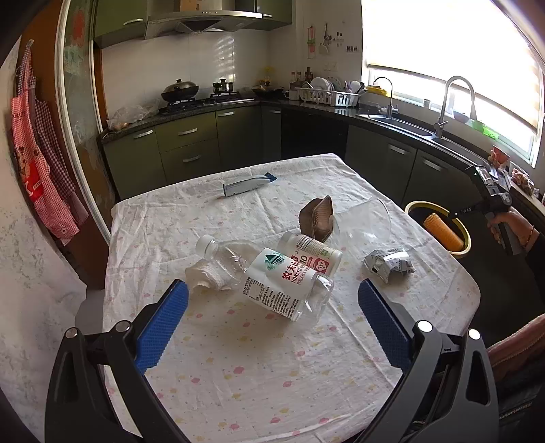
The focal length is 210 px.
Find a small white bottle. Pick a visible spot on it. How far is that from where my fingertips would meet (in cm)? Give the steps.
Where the fingertips would meet: at (270, 279), depth ≈ 13.1 cm
Small white bottle: at (313, 254), depth ≈ 25.6 cm
Forward = object depth - fingertip depth = 25.6 - 13.1 = 12.5 cm
Right of the fingertips ≈ 5.4 cm
Down from the fingertips ≈ 0.2 cm
Straight-line distance = √(forward² + right² + down²) = √(12.5² + 5.4² + 0.2²) = 13.6 cm
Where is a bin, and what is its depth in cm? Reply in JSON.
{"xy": [412, 206], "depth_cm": 50.5}
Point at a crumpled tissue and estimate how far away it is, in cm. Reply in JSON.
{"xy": [208, 276], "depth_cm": 24.4}
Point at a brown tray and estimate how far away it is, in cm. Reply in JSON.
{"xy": [318, 218], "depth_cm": 31.2}
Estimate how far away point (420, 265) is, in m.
0.28
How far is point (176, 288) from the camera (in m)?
0.10
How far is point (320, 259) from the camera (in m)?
0.25
